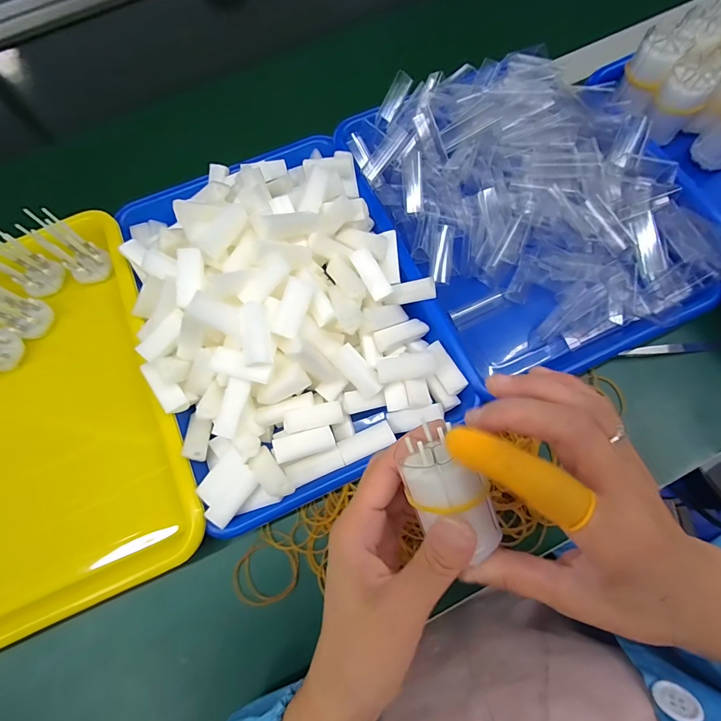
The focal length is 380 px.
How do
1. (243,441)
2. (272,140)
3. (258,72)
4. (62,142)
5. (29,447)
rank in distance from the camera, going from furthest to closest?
(272,140), (258,72), (62,142), (29,447), (243,441)

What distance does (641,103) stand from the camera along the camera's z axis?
36.4cm

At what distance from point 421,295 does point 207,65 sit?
6.158 ft

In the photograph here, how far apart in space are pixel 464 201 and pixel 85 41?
191.2cm

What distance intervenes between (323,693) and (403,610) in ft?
0.19

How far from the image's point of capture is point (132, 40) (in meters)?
1.48

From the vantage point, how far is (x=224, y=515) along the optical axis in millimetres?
280

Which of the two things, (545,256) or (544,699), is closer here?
(544,699)

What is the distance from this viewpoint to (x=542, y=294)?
350mm

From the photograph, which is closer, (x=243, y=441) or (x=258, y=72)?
(x=243, y=441)

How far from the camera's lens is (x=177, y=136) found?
1729 millimetres

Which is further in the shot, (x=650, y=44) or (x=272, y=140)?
(x=272, y=140)

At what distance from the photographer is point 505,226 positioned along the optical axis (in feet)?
1.17

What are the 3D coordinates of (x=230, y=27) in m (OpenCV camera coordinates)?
(-0.526, -1.347, 1.535)

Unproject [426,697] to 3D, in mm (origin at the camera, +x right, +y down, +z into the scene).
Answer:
(41, 211, 238)

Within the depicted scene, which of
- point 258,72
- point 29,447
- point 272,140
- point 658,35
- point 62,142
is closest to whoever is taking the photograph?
point 658,35

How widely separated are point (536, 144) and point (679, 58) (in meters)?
0.14

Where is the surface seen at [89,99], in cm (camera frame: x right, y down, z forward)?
(-106.8, -102.8, 149.7)

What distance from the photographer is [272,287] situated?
29.0cm

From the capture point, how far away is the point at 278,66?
1.65 meters

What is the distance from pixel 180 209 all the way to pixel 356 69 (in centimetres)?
179.0

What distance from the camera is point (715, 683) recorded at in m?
0.20

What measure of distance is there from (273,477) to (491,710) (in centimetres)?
18.5
